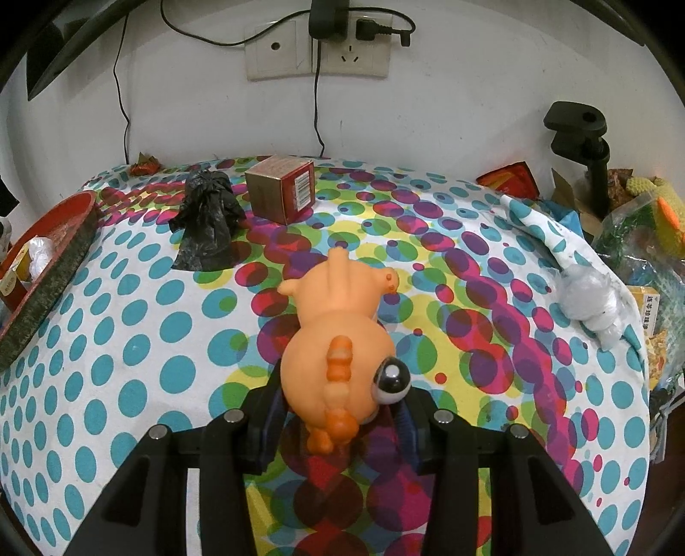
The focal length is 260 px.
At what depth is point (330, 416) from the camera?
0.074 metres

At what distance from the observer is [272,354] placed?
0.448 ft

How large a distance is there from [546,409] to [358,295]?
0.436 ft

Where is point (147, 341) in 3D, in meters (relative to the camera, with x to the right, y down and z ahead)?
(-0.123, 0.030, 0.137)

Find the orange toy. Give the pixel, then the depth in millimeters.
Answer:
[342, 342], 82 millimeters

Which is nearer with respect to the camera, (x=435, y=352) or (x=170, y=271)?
(x=435, y=352)

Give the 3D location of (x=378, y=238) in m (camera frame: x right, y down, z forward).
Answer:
(0.032, -0.044, 0.200)

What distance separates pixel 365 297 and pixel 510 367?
10.2 centimetres

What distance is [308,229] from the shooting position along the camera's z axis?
0.680 feet

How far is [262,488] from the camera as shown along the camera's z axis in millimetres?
91

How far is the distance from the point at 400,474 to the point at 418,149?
12.78 inches

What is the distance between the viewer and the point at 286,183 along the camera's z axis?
18.4 centimetres

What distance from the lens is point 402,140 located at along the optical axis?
0.273 metres

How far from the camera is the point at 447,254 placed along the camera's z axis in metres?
0.190

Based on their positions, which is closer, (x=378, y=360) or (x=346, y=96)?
(x=378, y=360)

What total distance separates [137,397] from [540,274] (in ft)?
1.025

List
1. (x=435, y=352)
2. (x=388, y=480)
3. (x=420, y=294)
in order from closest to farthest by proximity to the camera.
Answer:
(x=388, y=480) → (x=435, y=352) → (x=420, y=294)

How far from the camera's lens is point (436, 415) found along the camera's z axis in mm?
75
